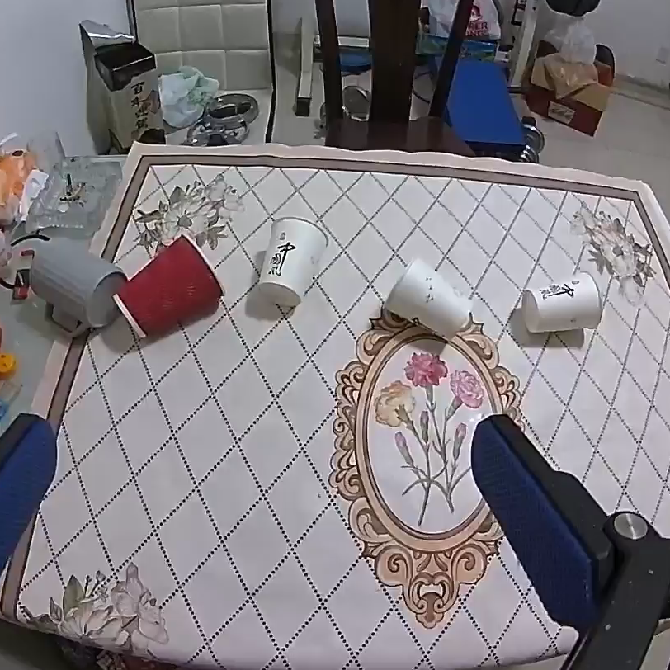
What's the span of the red cup at <176, 288> along its longest direction (millimetres)? Reply in plain English.
Answer: Roughly 111 millimetres.
50 millimetres of clearance, enough for the red cup at <176, 288>? (Y/N)
Answer: N
From this photo, how wide is the plain white cup at <423, 299> (millimetres)? Reply in plain English.
Answer: Best guess: 55 millimetres.
Check whether the white paper cup at <295, 247> measures more than 37 millimetres from side to side. (Y/N)
Answer: Y
Tell me how long the white paper cup at <295, 247> is, end to end. (Unit: millimetres) Reply in plain English.
Answer: It comes to about 102 millimetres.
